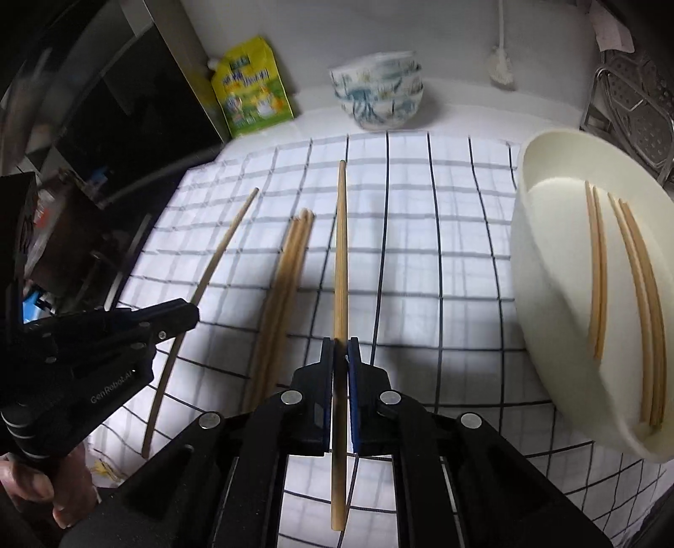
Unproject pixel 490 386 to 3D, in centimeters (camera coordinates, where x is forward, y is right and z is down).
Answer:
(14.6, 10.4, 6.8)

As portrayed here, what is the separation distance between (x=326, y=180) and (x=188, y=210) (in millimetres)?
204

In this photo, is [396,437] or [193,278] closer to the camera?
[396,437]

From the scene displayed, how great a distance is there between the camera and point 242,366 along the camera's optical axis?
0.630 ft

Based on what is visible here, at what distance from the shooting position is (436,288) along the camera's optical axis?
7.39 inches

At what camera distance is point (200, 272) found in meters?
0.251

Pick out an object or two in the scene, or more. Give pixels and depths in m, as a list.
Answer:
- cream tray (548,270): 0.092 m

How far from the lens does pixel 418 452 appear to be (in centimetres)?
5.5

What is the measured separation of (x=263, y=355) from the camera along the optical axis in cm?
19.1

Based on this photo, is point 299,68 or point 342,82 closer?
point 342,82

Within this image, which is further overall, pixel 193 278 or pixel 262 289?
pixel 193 278

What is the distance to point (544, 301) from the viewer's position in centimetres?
10.2

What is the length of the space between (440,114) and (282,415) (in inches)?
16.51

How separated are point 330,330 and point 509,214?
0.199 meters

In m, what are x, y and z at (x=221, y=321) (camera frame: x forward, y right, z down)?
(0.216, -0.105, 0.031)

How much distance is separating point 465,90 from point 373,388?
0.455 meters

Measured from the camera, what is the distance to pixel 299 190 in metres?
0.271

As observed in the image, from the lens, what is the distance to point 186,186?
1.101 ft
